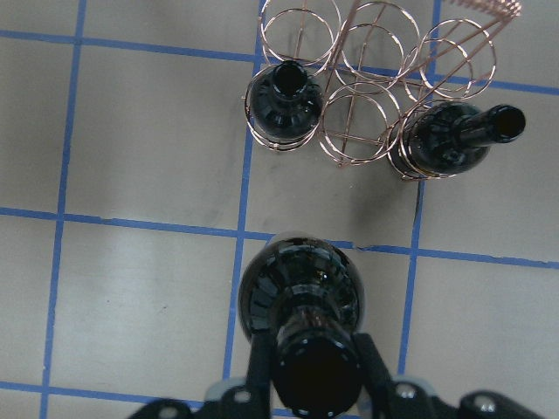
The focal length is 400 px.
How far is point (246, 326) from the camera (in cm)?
23.5
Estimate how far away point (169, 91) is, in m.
0.54
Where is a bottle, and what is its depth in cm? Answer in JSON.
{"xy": [449, 140], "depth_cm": 37.4}
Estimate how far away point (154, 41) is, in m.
0.54
